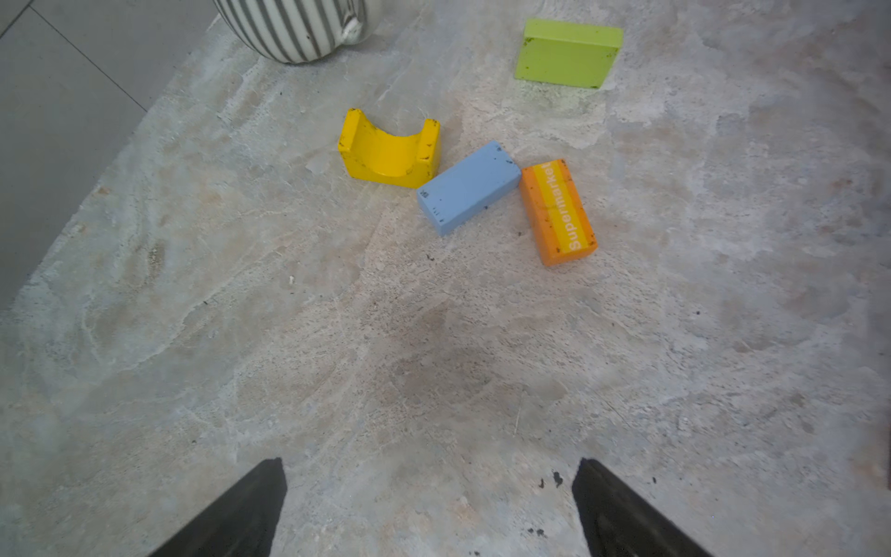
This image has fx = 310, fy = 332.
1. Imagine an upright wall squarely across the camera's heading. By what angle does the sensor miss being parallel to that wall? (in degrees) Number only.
72
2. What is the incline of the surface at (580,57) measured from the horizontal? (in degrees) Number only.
90
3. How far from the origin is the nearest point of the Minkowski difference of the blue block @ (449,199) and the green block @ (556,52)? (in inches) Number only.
2.4
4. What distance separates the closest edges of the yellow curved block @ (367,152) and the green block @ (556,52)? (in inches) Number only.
3.1
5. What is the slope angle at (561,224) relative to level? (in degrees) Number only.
1
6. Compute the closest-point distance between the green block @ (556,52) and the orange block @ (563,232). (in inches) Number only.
2.6
